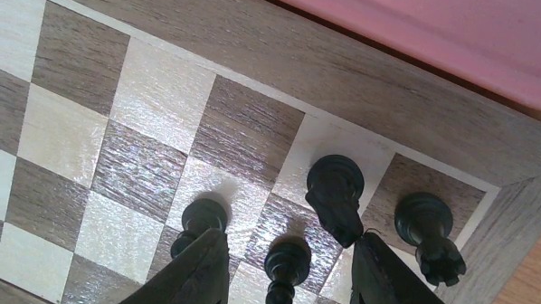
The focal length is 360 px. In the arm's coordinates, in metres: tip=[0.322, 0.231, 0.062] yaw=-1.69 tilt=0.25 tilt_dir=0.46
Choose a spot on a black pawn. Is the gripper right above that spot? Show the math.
Black pawn: pixel (286, 265)
Spot straight below the gripper: (304, 208)
Gap right in the image ≈ -0.005 m
Gap up in the image ≈ -0.017 m
Image right, in the arm's axes = (cos(yaw), sin(yaw)) = (cos(-1.69), sin(-1.69)) = (-0.119, -0.993)
Image up, in the arm's axes = (-sin(yaw), cos(yaw)) = (0.993, -0.119)
Move = gap right × image right + gap up × image up = -0.005 × (-0.119, -0.993) + (-0.017) × (0.993, -0.119) = (-0.016, 0.007) m
Target = tip + move = (0.322, 0.231) + (-0.016, 0.007) = (0.306, 0.238) m
Distance to move = √((-0.016)² + 0.007²) = 0.017 m
Lined up (within 0.02 m)? 0.017 < 0.02, so yes
